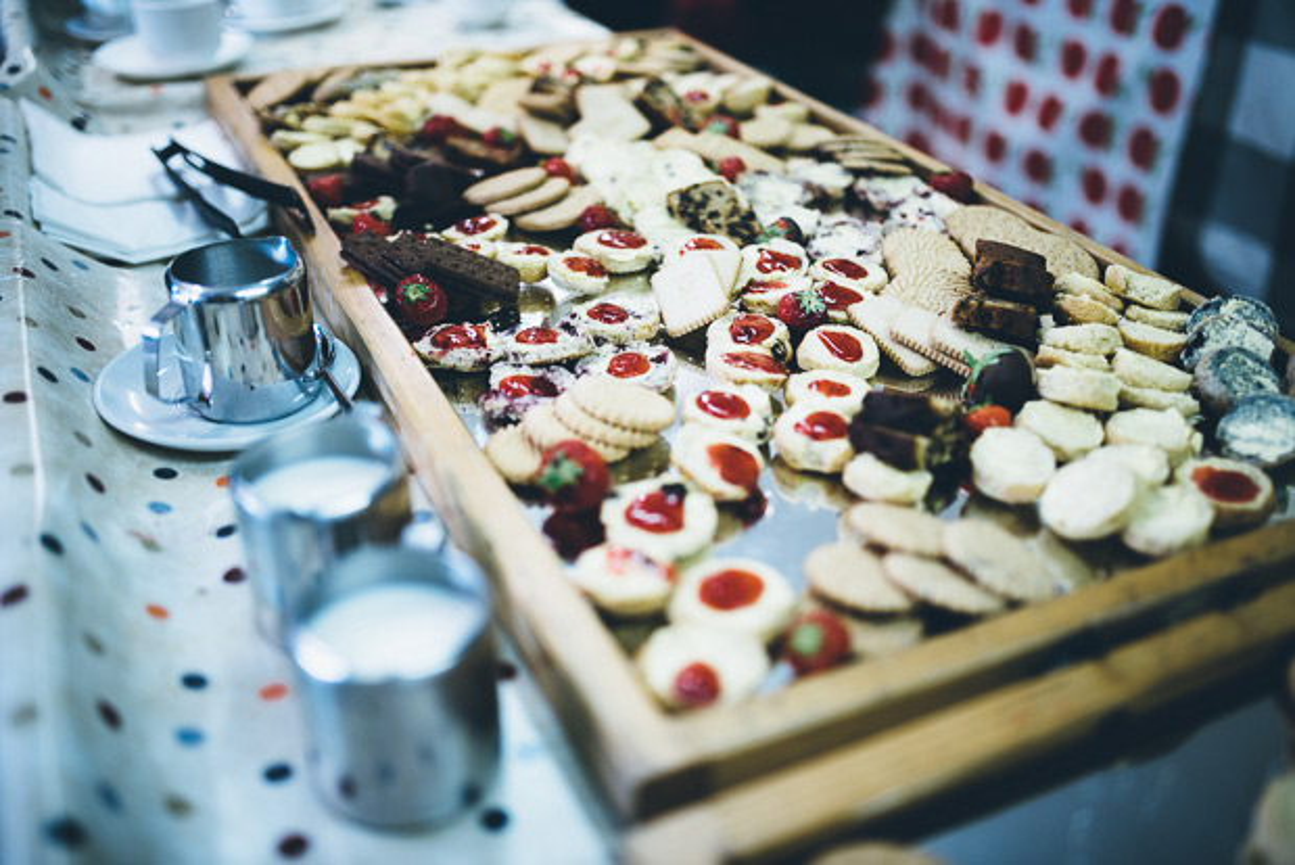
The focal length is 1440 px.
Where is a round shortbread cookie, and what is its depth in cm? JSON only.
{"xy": [734, 598], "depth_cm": 60.1}
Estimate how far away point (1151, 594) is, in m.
0.595
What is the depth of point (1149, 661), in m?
0.569
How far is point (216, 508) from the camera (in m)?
0.683
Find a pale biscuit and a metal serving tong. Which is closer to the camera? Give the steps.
Pale biscuit: pixel (938, 586), depth ~ 60.4 cm
Metal serving tong: pixel (230, 180), depth ~ 88.1 cm
Compare the depths: 60.4 < 88.1
Answer: pale biscuit
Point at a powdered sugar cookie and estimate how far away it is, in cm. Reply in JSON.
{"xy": [702, 665], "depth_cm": 56.9}
